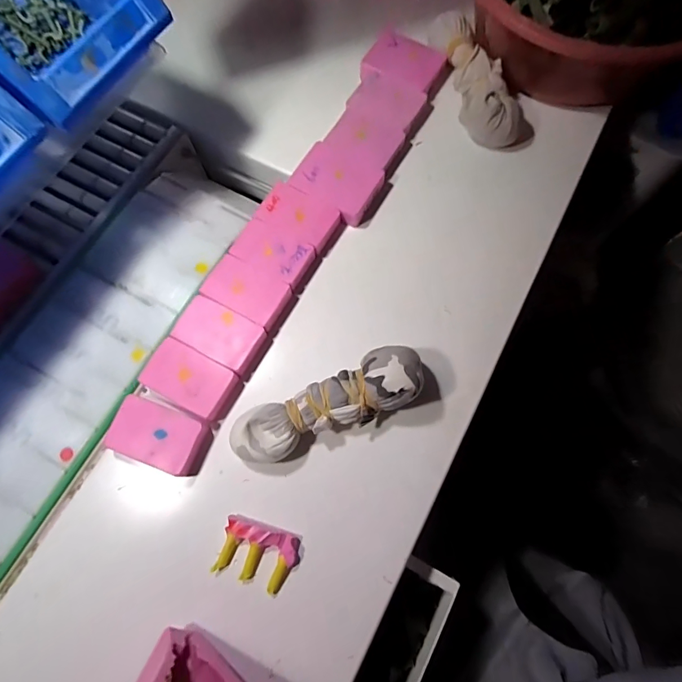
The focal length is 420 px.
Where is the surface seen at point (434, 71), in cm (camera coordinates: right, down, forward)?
(10.0, -28.7, 44.4)

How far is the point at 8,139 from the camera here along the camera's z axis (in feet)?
0.862

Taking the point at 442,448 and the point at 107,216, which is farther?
the point at 107,216

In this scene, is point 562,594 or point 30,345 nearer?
point 30,345

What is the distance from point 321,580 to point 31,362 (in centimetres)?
30.6

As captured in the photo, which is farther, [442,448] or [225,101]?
[225,101]

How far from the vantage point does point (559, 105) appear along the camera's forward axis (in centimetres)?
44.1

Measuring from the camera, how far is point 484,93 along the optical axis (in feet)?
1.286

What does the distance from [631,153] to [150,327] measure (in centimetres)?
58.8

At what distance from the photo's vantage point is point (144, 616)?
0.430 metres

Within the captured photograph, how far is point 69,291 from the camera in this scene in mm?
382

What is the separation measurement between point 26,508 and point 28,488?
14 mm

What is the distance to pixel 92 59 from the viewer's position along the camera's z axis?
0.280m

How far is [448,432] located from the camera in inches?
13.38

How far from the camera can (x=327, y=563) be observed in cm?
31.9

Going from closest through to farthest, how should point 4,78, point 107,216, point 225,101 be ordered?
point 4,78, point 107,216, point 225,101

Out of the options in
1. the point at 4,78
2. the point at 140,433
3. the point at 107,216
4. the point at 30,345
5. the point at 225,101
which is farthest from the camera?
the point at 225,101

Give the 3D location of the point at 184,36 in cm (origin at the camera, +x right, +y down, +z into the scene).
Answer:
(-18.2, -35.4, 48.4)

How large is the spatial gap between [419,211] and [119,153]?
318 millimetres

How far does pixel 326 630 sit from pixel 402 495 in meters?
0.111

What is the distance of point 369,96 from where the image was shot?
0.429 m

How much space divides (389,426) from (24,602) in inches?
12.89

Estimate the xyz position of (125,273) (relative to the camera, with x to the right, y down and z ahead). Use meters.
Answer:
(-0.198, -0.062, 0.383)
